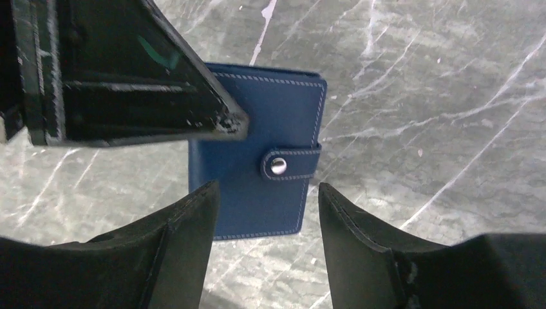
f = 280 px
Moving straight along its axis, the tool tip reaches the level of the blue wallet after 1.7 cm.
